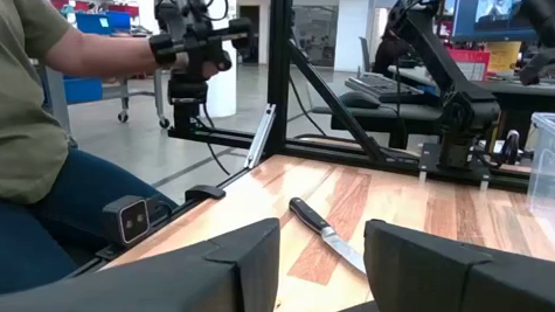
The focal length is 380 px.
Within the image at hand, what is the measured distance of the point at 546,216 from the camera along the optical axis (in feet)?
1.75

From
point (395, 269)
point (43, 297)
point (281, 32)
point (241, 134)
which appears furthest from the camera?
point (241, 134)

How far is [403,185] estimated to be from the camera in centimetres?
68.2

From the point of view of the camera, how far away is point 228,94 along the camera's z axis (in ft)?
11.84

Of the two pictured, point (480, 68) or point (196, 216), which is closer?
point (196, 216)

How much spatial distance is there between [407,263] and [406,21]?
2.600 feet

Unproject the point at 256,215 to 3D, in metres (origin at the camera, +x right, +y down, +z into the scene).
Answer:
(-0.030, 0.086, 0.544)

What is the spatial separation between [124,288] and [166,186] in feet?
8.43

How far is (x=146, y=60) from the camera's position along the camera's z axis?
2.412 ft

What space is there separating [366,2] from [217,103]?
7.463 feet

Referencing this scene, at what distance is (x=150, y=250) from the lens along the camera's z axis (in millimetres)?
443

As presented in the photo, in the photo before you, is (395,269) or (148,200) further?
(148,200)

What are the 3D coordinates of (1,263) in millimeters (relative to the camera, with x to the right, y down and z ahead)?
(-342, 133, 472)

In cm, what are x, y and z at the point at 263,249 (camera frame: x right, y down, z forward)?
(-0.3, 2.0, 8.1)

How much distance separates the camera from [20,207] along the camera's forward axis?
593 mm

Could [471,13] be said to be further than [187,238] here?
Yes

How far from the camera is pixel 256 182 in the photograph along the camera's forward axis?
0.66 m

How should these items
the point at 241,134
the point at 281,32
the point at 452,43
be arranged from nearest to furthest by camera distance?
the point at 281,32, the point at 241,134, the point at 452,43

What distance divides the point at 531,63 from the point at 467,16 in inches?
37.28

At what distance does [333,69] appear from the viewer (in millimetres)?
4770

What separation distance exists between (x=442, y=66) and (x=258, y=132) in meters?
0.38

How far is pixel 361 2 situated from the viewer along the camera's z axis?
4.54 m

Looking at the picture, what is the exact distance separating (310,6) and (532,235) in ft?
14.88
